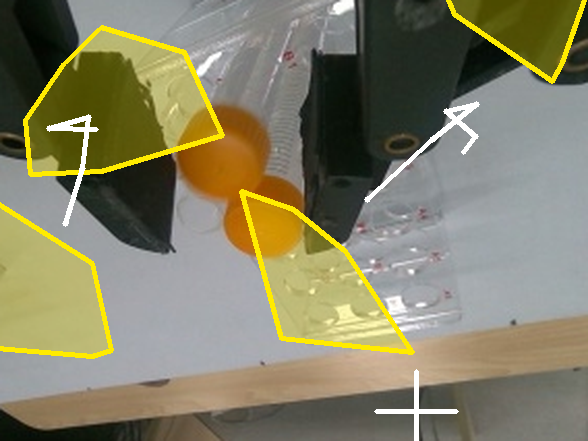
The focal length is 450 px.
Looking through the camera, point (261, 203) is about 11.1 centimeters away.
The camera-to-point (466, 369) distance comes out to 39.5 centimeters.
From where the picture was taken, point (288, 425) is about 198.4 centimeters away.
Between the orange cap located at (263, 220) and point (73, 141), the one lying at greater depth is the orange cap located at (263, 220).
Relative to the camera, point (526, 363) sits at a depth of 37.9 centimeters.
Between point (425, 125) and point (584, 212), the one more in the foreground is point (425, 125).
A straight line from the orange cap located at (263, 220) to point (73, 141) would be 5.1 centimeters long.
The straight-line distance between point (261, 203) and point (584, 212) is 21.8 centimeters.
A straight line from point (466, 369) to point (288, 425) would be 177.8 centimeters long.
